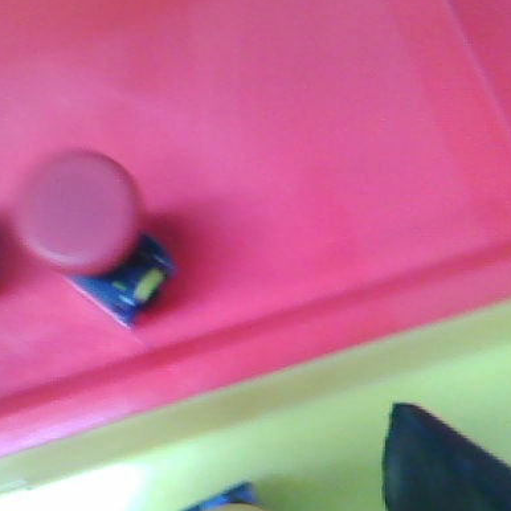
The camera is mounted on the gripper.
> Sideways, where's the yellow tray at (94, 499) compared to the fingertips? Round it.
0.03 m left, more or less.
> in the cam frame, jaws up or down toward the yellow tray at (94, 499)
Down, in its own frame.
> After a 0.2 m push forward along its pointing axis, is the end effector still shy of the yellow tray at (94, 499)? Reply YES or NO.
NO.
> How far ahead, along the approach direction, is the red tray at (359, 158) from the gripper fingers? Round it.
About 0.17 m, forward only.
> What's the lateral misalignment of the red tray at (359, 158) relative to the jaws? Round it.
For the red tray at (359, 158): 0.08 m right.
